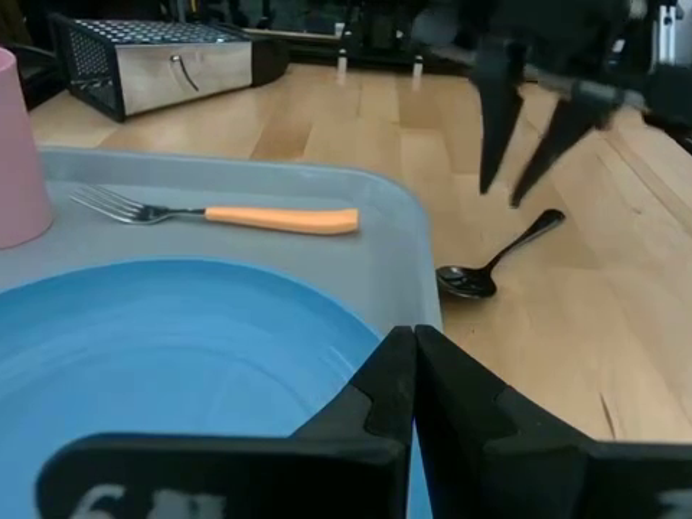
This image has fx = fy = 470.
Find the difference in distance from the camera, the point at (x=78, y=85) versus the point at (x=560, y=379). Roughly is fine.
About 11 inches further away.
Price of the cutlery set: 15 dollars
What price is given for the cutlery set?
15 dollars
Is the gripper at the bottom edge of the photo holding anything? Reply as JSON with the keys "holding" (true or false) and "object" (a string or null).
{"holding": false, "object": null}
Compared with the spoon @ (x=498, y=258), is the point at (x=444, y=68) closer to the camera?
No.
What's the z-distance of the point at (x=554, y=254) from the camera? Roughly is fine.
Estimated at 13 inches.
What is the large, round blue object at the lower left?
It is a blue plate.
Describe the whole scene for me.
A grey tray on a light wooden table holds a blue plate, a fork and a pink cup-like object, with a dark spoon lying on the wood beside it. Black gripper fingers reach in from the bottom, and another black gripper hangs at the upper right. A metal and black mesh object sits at the back, with dark equipment behind it.
